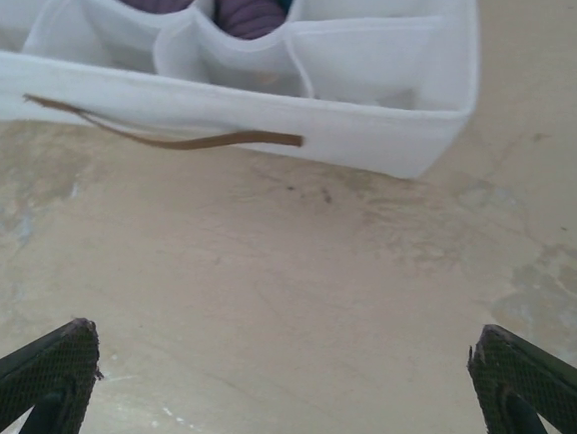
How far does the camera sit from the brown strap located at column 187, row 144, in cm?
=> 27.5 centimetres
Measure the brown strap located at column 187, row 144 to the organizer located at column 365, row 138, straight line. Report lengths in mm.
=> 129 millimetres
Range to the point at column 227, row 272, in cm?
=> 26.7 centimetres
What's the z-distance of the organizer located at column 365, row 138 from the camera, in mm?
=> 214 millimetres
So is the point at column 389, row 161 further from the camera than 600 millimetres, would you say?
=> Nope
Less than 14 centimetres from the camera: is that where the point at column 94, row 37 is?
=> Nope
